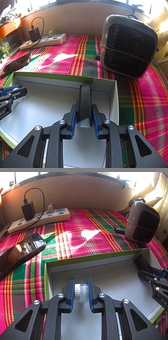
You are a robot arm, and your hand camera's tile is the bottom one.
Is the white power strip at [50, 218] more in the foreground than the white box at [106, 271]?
no
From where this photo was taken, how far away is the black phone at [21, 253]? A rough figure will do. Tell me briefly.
Approximately 14 centimetres.
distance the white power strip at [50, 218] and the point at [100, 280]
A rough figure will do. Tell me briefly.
Just about 25 centimetres.
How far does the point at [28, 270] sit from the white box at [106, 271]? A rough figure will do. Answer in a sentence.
I get 16 centimetres.
